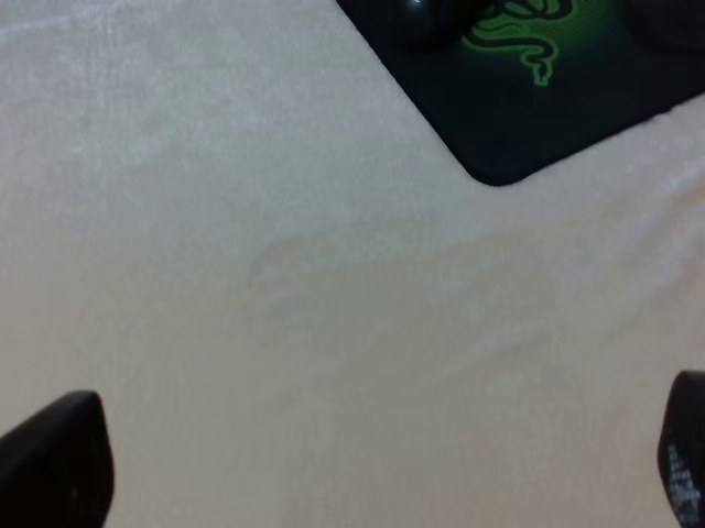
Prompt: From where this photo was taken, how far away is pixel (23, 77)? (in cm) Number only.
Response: 46.8

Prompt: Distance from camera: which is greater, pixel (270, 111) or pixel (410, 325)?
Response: pixel (270, 111)

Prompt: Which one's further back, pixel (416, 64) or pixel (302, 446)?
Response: pixel (416, 64)

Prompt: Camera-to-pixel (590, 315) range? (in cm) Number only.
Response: 37.3

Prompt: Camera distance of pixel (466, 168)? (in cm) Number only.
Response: 42.4

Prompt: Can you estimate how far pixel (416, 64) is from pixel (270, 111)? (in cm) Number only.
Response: 10.8

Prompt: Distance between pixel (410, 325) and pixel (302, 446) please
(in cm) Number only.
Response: 8.8

